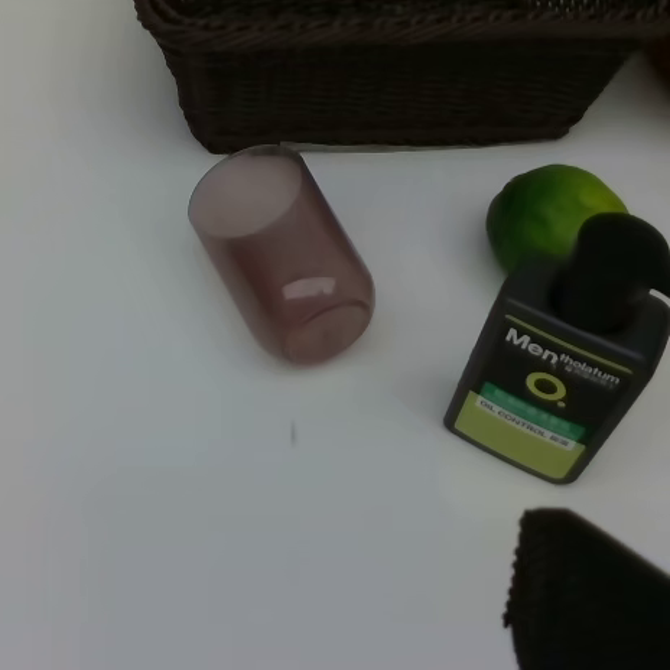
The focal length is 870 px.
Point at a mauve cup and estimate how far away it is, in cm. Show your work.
Pixel: (296, 276)
Edges: (226, 159), (339, 351)
Apparent span = √((339 - 226)² + (351 - 159)²) = 223 px
Physical span ≈ 11.1 cm
Distance = focal length · physical span / apparent span = 870 · 11.1 / 223 = 43.3 cm
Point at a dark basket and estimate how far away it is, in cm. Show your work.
Pixel: (280, 59)
Edges: (168, 64), (621, 64)
Apparent span = 621 - 168 = 453 px
Physical span ≈ 24.5 cm
Distance = focal length · physical span / apparent span = 870 · 24.5 / 453 = 47.1 cm
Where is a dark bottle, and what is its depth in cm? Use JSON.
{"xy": [572, 341], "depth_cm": 33.0}
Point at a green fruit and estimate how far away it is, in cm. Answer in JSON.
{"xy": [540, 211], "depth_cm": 44.2}
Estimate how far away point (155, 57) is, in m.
0.585
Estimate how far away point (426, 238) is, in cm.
49.5
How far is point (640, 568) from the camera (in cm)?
10.0
